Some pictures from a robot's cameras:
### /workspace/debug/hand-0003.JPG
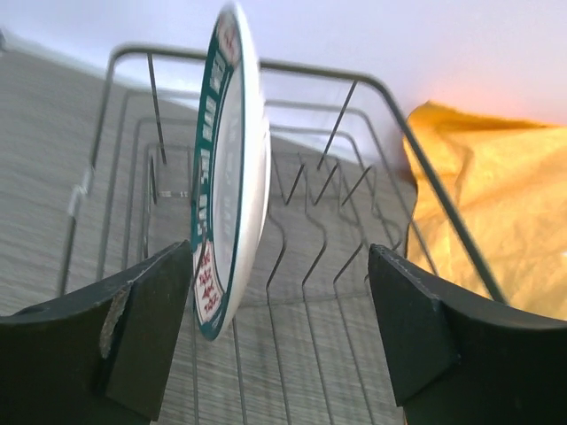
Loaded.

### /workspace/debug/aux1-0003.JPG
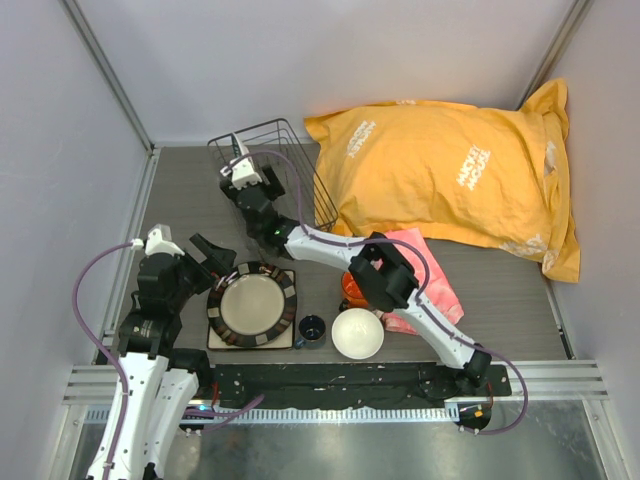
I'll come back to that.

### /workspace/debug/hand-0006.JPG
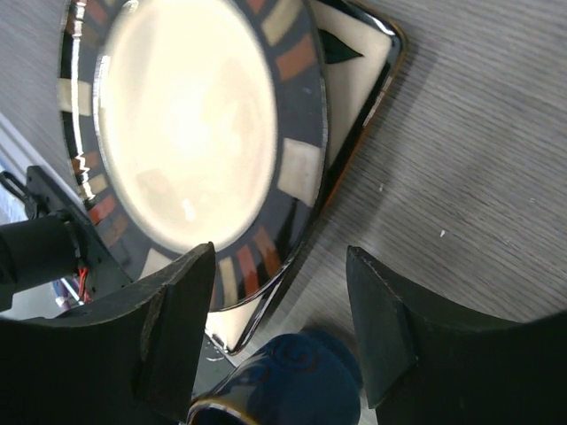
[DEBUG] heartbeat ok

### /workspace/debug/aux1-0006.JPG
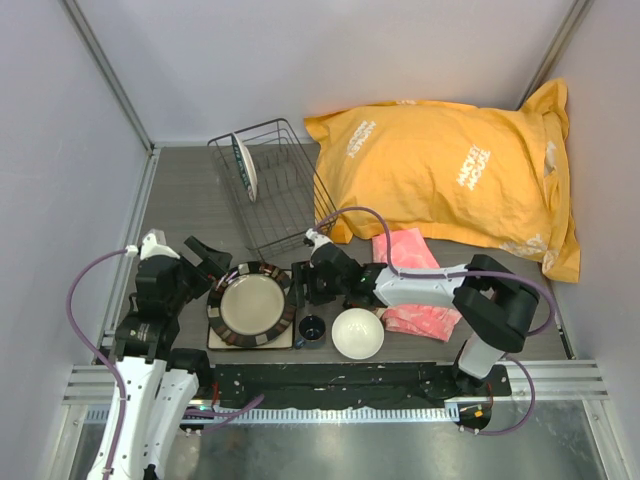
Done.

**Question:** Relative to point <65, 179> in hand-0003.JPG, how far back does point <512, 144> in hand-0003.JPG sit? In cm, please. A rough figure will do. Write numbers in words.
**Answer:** six centimetres

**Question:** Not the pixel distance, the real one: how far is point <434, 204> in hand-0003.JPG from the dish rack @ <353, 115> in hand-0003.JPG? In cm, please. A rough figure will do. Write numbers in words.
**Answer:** fourteen centimetres

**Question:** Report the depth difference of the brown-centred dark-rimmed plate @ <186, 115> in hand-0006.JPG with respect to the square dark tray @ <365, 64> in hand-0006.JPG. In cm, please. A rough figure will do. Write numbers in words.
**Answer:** six centimetres

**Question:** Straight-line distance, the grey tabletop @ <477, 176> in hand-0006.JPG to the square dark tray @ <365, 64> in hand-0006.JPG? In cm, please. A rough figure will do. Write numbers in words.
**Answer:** seven centimetres

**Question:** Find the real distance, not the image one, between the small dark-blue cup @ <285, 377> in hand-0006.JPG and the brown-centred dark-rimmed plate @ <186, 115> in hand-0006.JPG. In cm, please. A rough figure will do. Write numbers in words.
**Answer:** sixteen centimetres

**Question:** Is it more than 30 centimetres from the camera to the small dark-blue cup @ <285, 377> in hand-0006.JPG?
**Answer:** no

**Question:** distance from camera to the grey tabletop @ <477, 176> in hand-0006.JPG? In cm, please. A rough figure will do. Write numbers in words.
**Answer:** fourteen centimetres

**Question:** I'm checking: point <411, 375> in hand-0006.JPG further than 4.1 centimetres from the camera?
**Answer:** yes

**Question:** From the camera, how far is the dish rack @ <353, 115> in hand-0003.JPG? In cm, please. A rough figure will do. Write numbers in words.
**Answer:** forty-two centimetres

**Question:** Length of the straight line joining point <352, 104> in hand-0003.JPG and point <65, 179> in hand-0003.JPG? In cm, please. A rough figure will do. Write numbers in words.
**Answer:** thirty-two centimetres

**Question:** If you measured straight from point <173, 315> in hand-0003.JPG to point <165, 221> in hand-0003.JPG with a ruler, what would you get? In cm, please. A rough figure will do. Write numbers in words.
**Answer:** twenty-one centimetres

